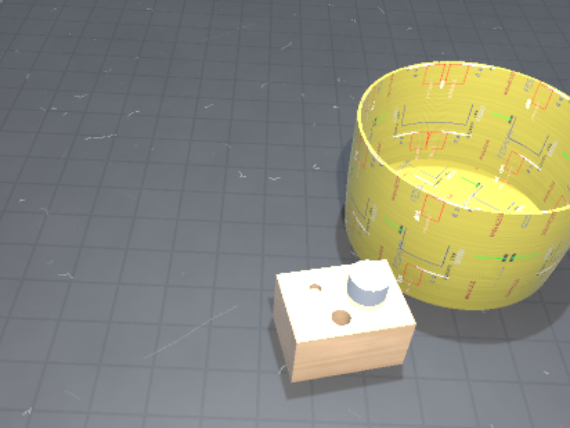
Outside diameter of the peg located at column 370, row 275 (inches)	1
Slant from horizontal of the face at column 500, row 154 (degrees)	86
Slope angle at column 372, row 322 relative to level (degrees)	1
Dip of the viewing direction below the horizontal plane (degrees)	43
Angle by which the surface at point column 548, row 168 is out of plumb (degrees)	3
